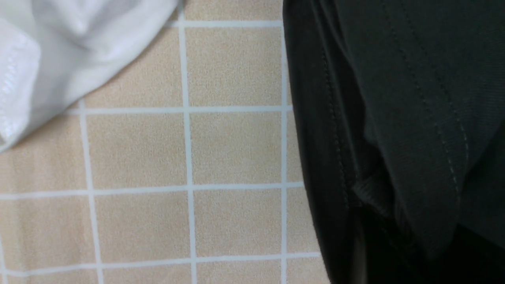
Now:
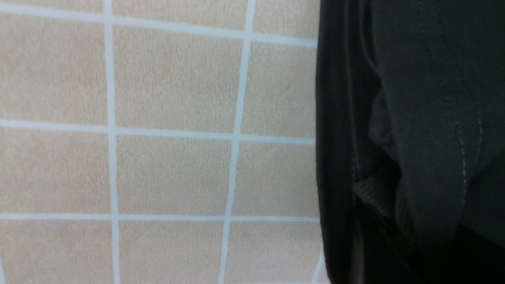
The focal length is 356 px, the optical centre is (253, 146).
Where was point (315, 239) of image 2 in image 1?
out of view
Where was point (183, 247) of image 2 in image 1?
out of view
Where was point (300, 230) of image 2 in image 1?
out of view
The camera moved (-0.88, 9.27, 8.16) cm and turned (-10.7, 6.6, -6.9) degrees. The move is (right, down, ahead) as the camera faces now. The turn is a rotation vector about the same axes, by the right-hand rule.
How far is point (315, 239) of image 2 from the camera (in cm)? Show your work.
Same point in image 1: out of view, so can't triangulate
Depth by eye: about 17.4 cm
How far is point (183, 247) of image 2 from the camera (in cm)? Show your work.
Same point in image 1: out of view, so can't triangulate
Depth by eye: about 16.4 cm
